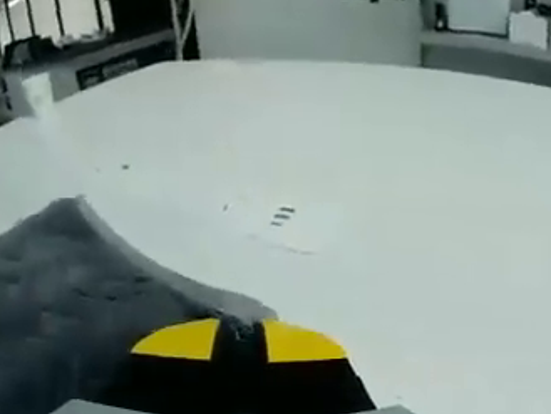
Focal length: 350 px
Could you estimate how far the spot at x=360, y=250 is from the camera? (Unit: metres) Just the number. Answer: 0.243
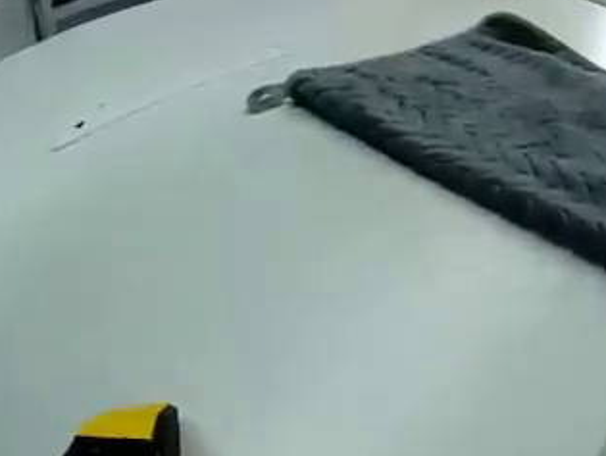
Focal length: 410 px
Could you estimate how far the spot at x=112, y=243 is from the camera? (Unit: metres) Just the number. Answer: 0.197
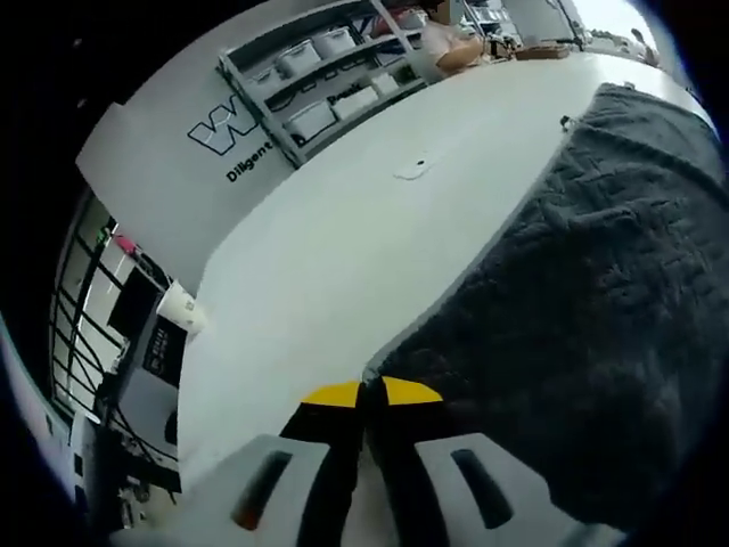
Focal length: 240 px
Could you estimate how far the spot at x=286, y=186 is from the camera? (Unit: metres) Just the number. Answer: 0.641
